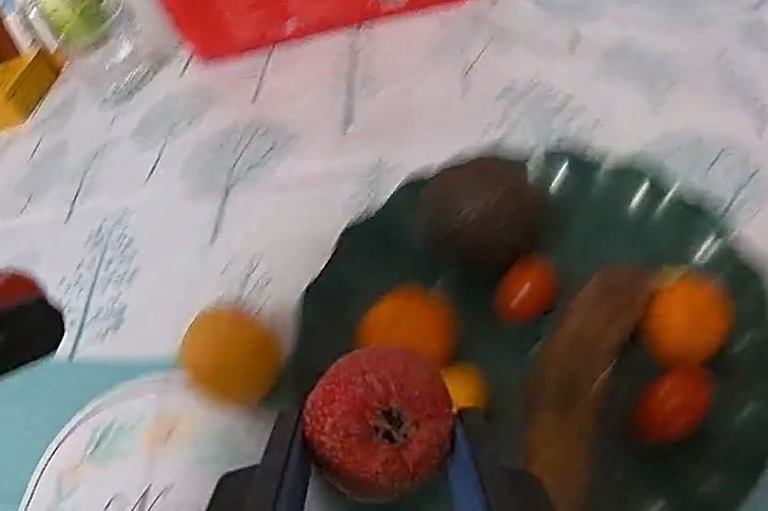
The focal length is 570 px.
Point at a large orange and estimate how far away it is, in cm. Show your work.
Location: (410, 317)
Edge pixels: (367, 311), (459, 333)
Span in pixels = sqrt((459 - 367)**2 + (333 - 311)**2) = 95 px
Real span ~ 4.4 cm
Depth = focal length * real span / span in pixels = 570 * 4.4 / 95 = 26.4 cm
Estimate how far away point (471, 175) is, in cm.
27.3
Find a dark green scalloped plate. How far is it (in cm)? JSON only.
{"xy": [662, 502], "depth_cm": 20.2}
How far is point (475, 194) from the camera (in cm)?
26.7
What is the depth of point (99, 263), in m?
0.393
